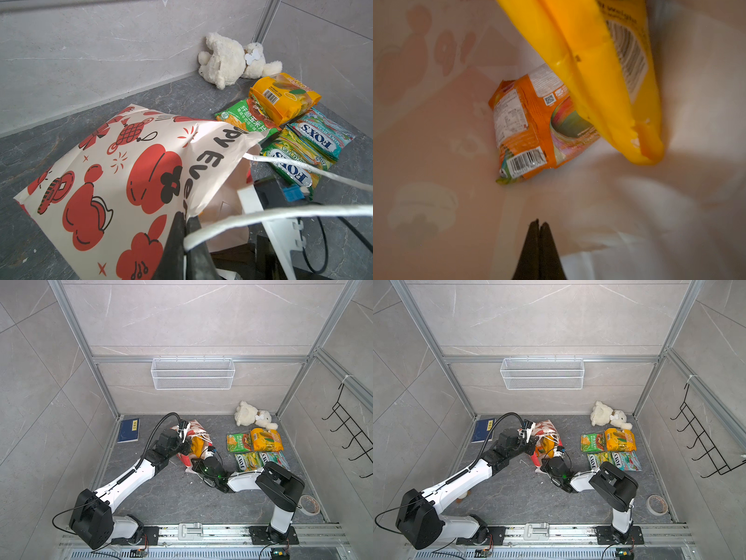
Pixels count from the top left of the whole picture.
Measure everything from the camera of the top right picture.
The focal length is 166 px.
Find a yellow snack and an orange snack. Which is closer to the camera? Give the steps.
Yellow snack: pixel (596, 63), depth: about 7.5 cm
Orange snack: pixel (532, 130), depth: about 16.9 cm
Depths: 7.5 < 16.9
Answer: yellow snack
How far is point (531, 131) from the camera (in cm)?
16.9
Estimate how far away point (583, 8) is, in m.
0.06
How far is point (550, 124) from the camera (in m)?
0.17
